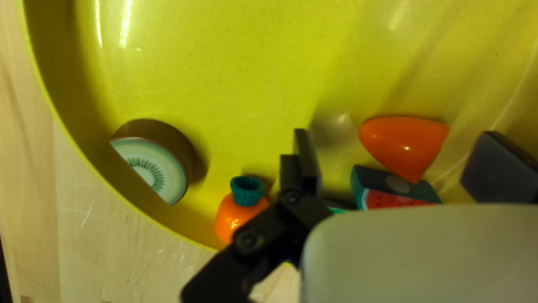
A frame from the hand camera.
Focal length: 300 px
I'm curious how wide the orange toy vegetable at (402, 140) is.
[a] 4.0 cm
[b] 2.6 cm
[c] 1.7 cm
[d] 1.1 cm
a
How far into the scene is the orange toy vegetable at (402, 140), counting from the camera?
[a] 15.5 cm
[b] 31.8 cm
a
